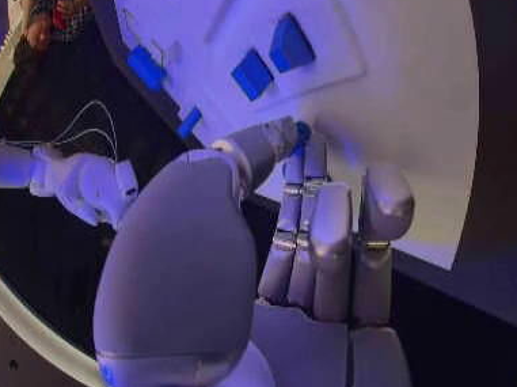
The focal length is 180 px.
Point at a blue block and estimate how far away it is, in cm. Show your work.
Position in the image: (291, 48)
Endpoints: (277, 27), (298, 65)
Apparent size = √((298 - 277)² + (65 - 27)²) = 43 px
Actual size ≈ 1.8 cm
Depth = focal length × actual size / apparent size = 180 × 1.8 / 43 = 7.5 cm
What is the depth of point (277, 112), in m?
0.141
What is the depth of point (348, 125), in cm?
10.2
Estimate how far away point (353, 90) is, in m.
0.083
